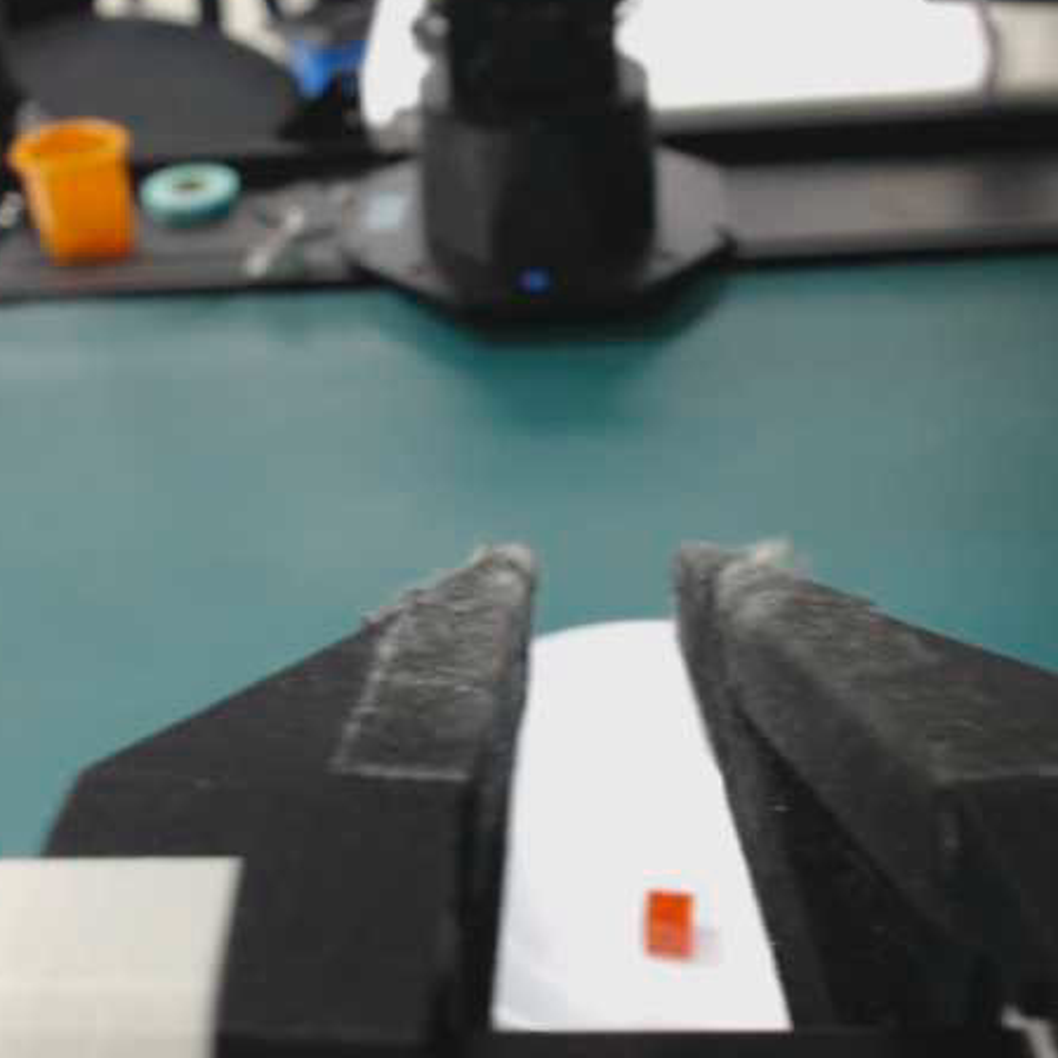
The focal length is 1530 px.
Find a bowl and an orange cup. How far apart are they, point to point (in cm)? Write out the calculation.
Bowl: pixel (611, 752), depth ~ 46.8 cm
Orange cup: pixel (76, 189), depth ~ 79.0 cm
Gap in the image plane ~ 34.6 cm
Depth gap = 79.0 - 46.8 = 32.2 cm
Straight-line distance = sqrt(gap in the image plane**2 + depth gap**2) = sqrt(34.6**2 + 32.2**2) = 47.3 cm
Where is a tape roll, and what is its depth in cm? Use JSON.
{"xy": [189, 192], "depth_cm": 86.1}
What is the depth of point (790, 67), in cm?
99.1
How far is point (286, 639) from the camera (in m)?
0.565
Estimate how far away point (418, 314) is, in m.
0.755
